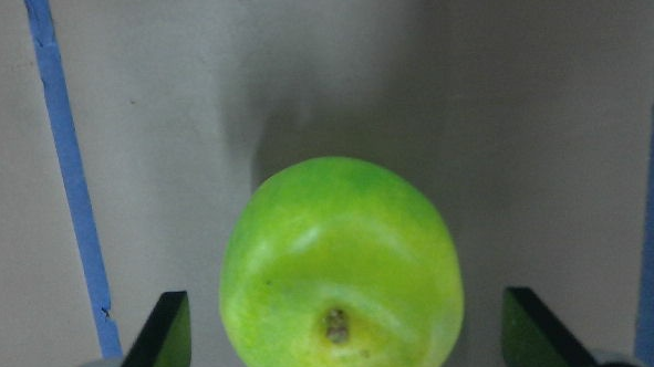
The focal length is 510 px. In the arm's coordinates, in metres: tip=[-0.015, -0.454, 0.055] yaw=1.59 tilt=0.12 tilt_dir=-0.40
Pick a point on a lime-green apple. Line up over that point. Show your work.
Lime-green apple: at (342, 275)
Going straight down, the gripper lands at: (342, 300)
Offset right in the image ≈ 0.000 m
Offset up in the image ≈ 0.012 m
Image right, in the arm's axes = (cos(yaw), sin(yaw)) = (cos(1.59), sin(1.59)) = (-0.019, 1.000)
Image up, in the arm's axes = (-sin(yaw), cos(yaw)) = (-1.000, -0.019)
Move = offset right × image right + offset up × image up = 0.000 × (-0.019, 1.000) + 0.012 × (-1.000, -0.019) = (-0.012, 0.000) m
New position = tip + move = (-0.015, -0.454) + (-0.012, 0.000) = (-0.027, -0.454) m
Length of the move = √((-0.012)² + 0.000²) = 0.012 m
Lined up to begin with (within 0.02 m)? 0.012 < 0.02, so yes
